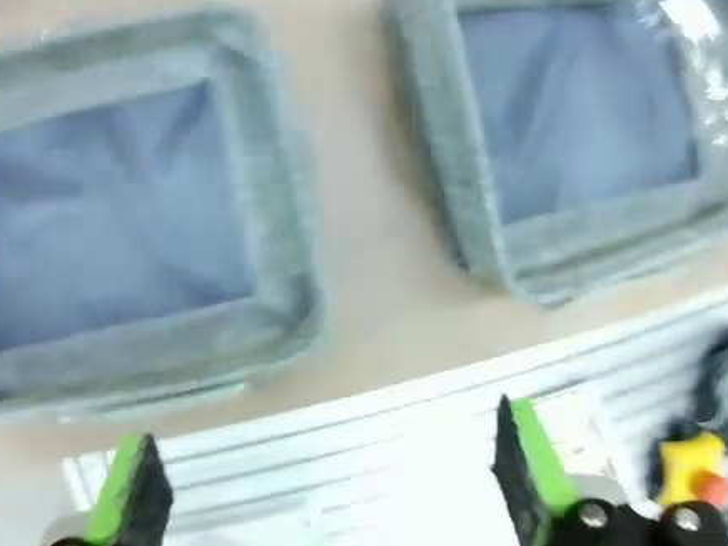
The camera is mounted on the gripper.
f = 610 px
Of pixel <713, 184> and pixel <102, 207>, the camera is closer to pixel <102, 207>.
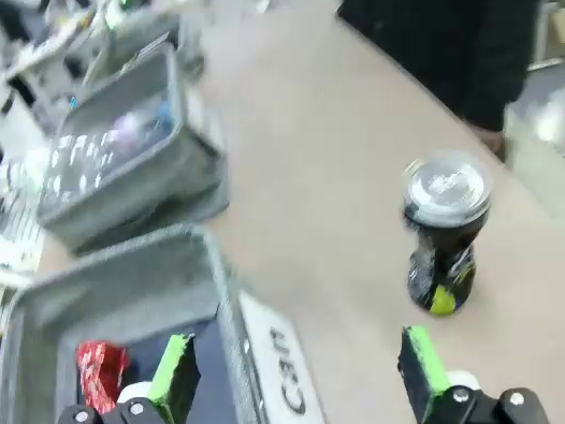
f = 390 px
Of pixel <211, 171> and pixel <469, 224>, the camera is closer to pixel <469, 224>.
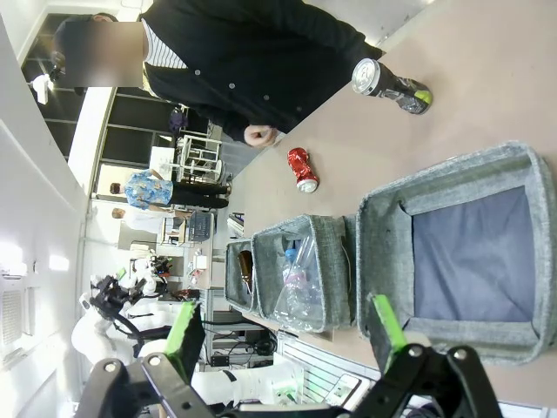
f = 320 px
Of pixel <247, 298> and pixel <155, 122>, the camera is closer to pixel <247, 298>.
